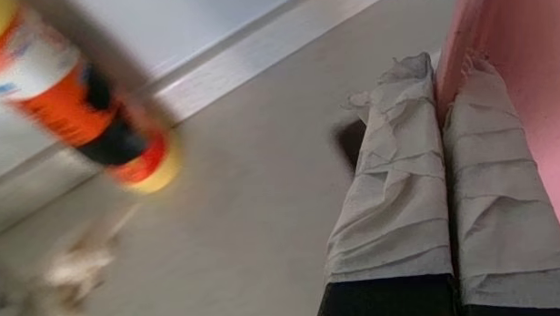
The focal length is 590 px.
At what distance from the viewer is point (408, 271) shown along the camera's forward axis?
0.082m

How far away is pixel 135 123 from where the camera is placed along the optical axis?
1.606 ft

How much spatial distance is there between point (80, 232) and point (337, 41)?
0.278 meters

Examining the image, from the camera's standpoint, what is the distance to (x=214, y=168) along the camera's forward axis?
53.4 cm

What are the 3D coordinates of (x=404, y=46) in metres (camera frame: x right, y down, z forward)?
(0.109, -0.098, 0.511)

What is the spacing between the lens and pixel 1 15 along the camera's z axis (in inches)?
14.77

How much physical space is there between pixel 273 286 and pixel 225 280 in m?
0.041

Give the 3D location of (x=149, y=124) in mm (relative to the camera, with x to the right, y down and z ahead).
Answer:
(-104, -29, 507)

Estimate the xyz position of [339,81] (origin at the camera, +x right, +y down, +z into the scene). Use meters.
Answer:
(0.053, -0.068, 0.526)

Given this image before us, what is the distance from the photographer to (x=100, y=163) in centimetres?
49.0

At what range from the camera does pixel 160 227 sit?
0.525 m

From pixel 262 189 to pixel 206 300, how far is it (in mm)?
94

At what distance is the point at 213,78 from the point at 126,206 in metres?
0.133

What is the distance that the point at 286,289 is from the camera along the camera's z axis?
1.478 ft

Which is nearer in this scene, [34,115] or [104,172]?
[34,115]

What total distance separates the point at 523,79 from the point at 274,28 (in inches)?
16.31

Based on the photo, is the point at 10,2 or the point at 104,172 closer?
the point at 10,2

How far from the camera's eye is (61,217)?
0.573 metres

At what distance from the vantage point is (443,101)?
111 mm

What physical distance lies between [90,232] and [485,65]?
0.474m
